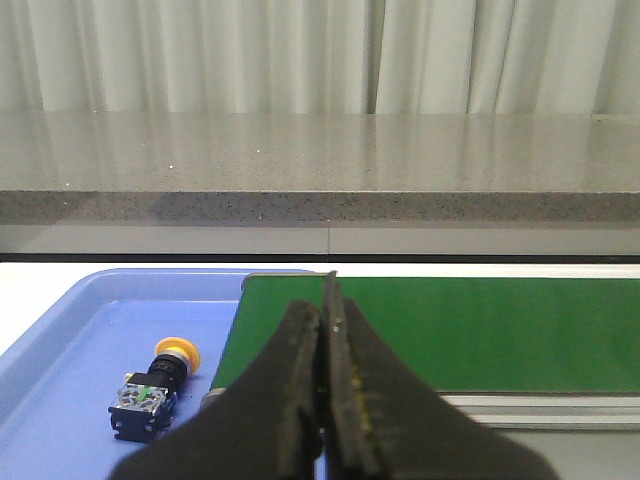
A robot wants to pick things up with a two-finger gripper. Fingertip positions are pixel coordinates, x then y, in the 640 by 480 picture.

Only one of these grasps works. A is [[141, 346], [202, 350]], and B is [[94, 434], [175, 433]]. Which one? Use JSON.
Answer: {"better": "B", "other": "misses"}

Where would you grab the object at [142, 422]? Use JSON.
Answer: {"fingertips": [[101, 397], [202, 404]]}

